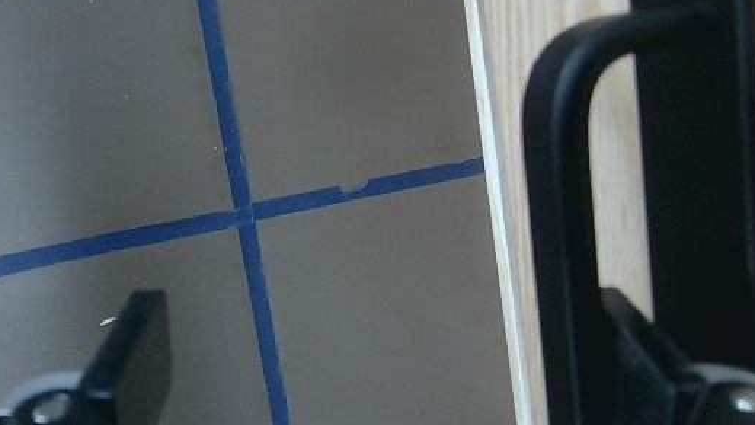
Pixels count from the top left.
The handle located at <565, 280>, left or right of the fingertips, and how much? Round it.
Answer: 3 cm to the right, roughly.
